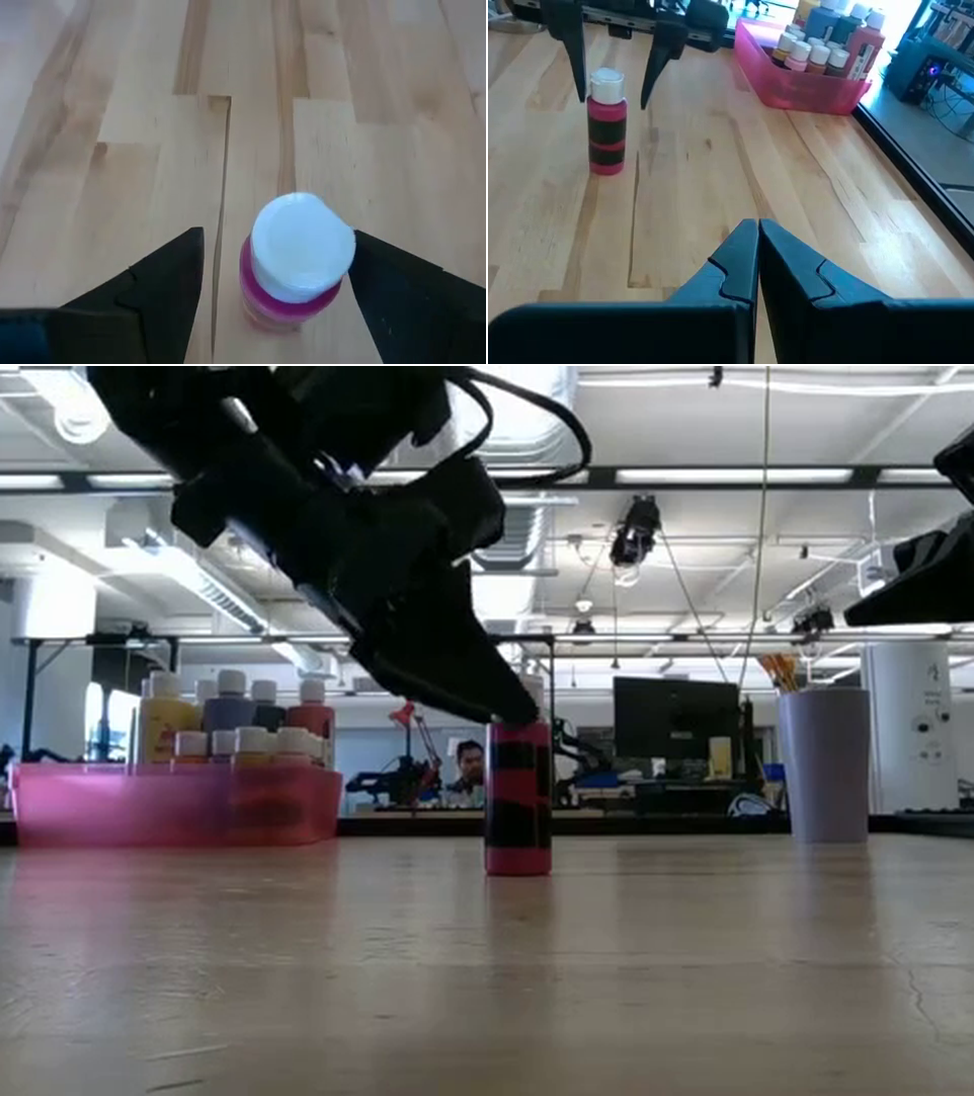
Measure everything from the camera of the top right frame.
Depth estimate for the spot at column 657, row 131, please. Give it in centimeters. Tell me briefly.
Along the camera's viewing axis, the spot at column 657, row 131 is 40.4 centimeters out.
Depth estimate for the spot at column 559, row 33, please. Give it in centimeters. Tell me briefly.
Along the camera's viewing axis, the spot at column 559, row 33 is 28.0 centimeters out.
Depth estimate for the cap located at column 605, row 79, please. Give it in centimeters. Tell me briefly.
Along the camera's viewing axis, the cap located at column 605, row 79 is 26.8 centimeters out.
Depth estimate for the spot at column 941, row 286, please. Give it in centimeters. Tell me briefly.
Along the camera's viewing axis, the spot at column 941, row 286 is 31.6 centimeters out.
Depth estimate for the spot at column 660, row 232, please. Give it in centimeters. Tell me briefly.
Along the camera's viewing axis, the spot at column 660, row 232 is 28.8 centimeters out.
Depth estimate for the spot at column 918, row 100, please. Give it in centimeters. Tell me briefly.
Along the camera's viewing axis, the spot at column 918, row 100 is 340.4 centimeters out.
